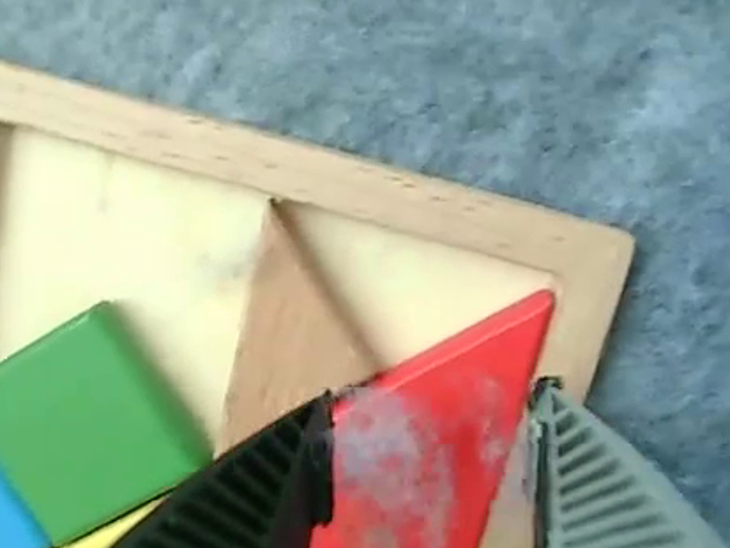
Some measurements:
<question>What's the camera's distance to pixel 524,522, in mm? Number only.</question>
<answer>138</answer>
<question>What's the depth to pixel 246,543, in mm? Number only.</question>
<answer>96</answer>
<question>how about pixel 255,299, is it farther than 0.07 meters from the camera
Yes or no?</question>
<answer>Yes</answer>
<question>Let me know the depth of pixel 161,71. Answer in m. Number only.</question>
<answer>0.140</answer>
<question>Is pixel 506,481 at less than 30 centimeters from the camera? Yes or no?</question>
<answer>Yes</answer>
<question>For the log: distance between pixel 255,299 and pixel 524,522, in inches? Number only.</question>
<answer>2.4</answer>
